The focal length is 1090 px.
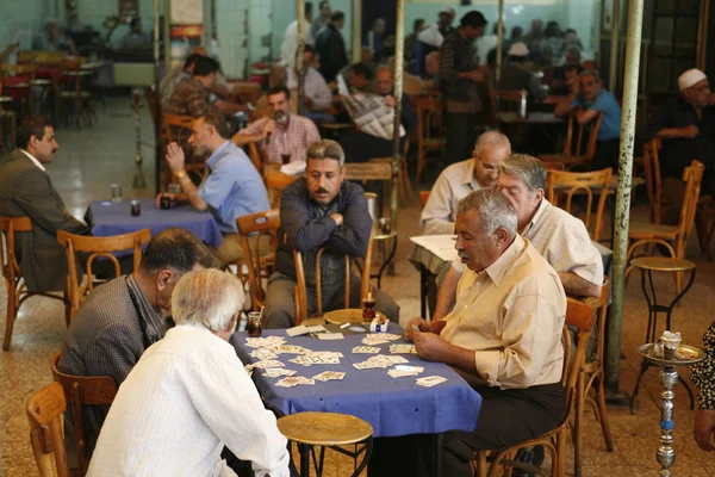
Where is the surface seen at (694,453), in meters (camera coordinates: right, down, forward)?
(1.44, 0.92, 4.66)

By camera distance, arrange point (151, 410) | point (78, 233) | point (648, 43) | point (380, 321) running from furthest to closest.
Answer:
point (648, 43) > point (78, 233) > point (380, 321) > point (151, 410)

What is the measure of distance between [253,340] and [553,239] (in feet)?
4.46

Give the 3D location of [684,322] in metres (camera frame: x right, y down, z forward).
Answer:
(1.98, 0.51, 6.61)

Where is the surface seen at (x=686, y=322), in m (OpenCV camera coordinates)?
(2.00, 0.51, 6.61)

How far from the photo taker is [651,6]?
11.2m

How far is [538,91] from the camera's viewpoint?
1245 cm

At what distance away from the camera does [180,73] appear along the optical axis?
34.5 feet

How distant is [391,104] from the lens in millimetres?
9250

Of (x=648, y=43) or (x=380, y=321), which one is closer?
(x=380, y=321)

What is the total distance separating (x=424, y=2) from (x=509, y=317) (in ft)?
36.9

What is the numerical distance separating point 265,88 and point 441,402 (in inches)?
438

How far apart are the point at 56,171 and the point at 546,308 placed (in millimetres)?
10026

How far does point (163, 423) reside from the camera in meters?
2.73

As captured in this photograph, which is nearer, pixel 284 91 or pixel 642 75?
pixel 284 91

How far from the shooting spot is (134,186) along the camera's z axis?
445 inches

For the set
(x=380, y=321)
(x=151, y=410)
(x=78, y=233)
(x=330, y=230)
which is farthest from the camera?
(x=78, y=233)

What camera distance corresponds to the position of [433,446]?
3490 millimetres

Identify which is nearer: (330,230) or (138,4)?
(330,230)

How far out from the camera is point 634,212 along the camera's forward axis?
10000mm

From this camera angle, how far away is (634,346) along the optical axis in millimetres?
6105

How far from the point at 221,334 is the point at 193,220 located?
3.29 meters

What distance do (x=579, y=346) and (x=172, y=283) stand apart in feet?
4.73
